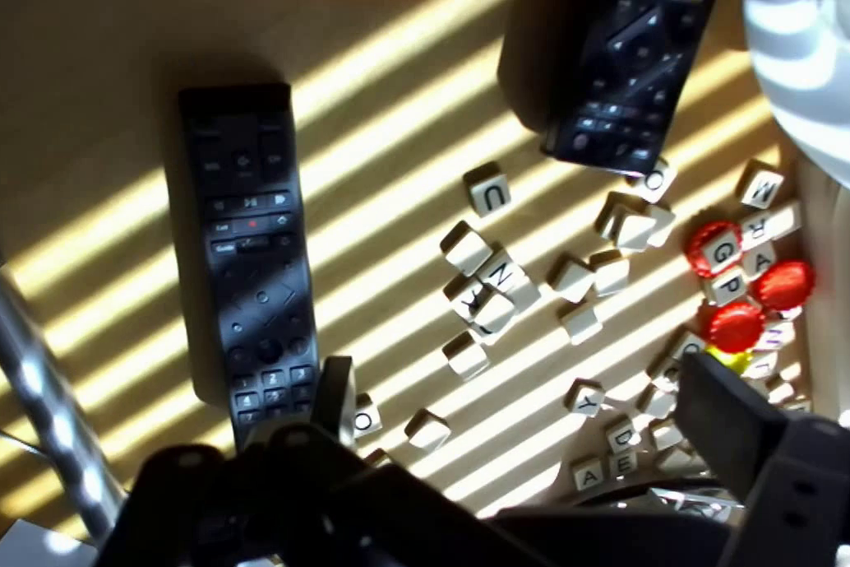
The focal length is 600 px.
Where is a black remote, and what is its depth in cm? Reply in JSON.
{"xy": [239, 128], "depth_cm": 24.2}
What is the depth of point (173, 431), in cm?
31.3
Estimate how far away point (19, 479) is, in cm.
30.5
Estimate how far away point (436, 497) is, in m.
0.091
